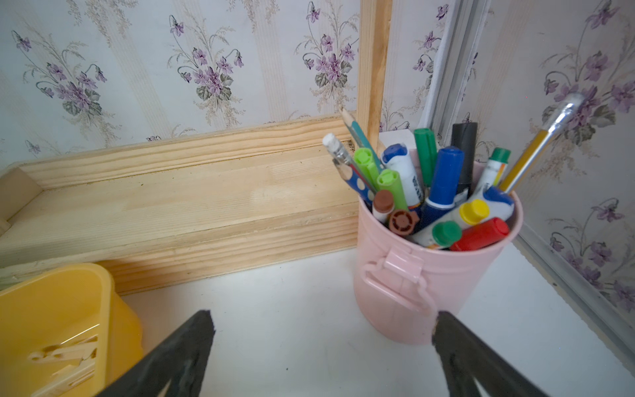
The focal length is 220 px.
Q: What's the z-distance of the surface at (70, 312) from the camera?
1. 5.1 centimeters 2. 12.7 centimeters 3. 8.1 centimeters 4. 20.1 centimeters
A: 4
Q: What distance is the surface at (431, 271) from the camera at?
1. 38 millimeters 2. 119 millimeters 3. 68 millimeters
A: 2
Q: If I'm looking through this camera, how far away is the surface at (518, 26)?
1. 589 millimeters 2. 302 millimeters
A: 2
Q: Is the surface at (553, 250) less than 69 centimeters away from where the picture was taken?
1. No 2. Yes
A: 2
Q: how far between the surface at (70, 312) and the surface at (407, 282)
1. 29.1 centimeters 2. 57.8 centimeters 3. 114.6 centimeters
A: 1
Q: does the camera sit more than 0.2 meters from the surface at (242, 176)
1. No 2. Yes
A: 2
